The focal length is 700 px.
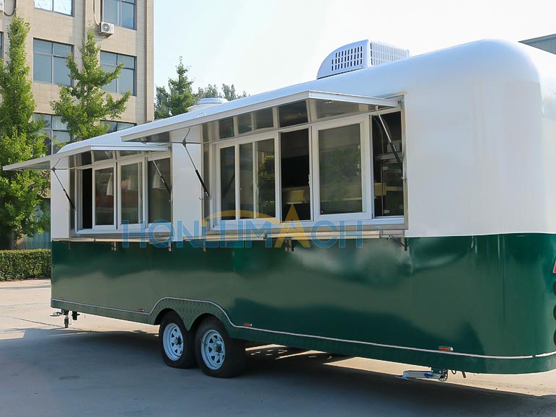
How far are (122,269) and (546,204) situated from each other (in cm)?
559

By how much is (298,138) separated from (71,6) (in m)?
25.5

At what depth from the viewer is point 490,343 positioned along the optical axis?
17.0ft

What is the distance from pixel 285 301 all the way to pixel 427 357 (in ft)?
5.51

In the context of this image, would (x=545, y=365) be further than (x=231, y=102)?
No

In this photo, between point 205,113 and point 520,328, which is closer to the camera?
point 520,328

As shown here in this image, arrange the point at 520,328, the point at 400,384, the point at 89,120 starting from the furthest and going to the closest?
the point at 89,120
the point at 400,384
the point at 520,328

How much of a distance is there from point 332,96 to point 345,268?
1552mm

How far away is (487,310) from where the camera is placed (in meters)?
5.18

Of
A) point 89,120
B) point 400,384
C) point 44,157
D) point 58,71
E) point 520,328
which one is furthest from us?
point 58,71

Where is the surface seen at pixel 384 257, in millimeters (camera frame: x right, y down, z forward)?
(901, 411, 5833)

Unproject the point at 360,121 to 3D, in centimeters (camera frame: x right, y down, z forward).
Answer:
(74, -77, 616)

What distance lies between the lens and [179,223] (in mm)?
8197

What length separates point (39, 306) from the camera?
1589cm

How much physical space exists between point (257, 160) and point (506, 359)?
3.31 metres

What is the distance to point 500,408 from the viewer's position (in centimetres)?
599

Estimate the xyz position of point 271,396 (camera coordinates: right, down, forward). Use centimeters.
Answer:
(-6, 181, 671)

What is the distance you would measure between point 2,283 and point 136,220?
14720 mm

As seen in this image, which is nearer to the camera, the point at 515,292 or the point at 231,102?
the point at 515,292

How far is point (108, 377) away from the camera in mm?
7880

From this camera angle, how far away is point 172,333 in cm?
834

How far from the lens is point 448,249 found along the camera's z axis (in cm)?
540

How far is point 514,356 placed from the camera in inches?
202
